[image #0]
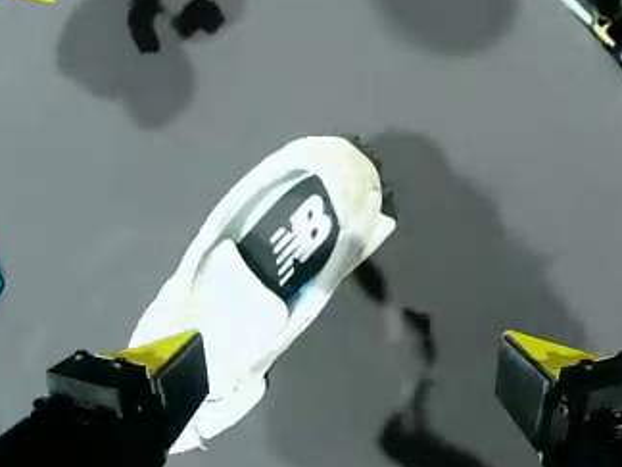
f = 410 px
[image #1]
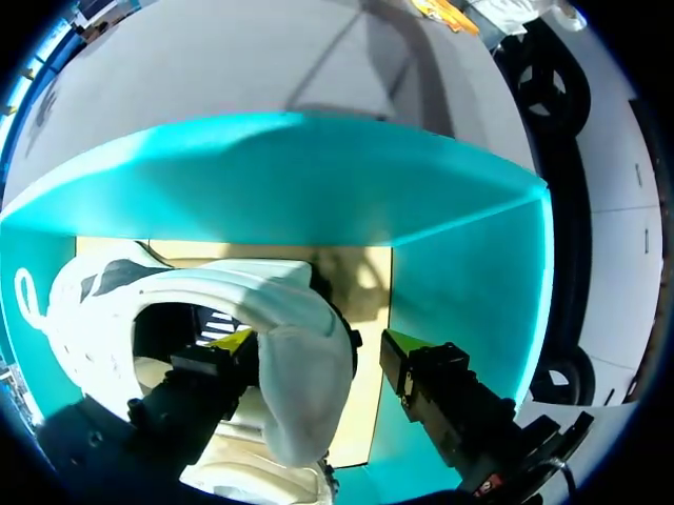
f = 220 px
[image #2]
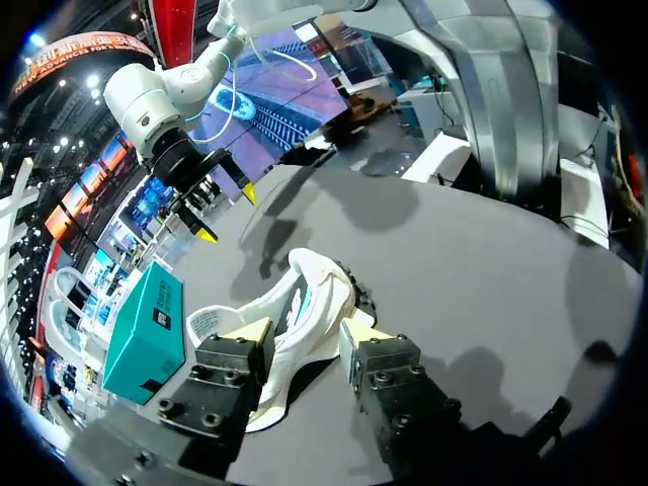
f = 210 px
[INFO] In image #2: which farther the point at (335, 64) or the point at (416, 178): the point at (335, 64)
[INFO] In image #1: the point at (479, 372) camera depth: 70mm
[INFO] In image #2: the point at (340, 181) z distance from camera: 516mm
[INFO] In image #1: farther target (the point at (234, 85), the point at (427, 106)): the point at (427, 106)
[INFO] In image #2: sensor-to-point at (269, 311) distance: 242mm
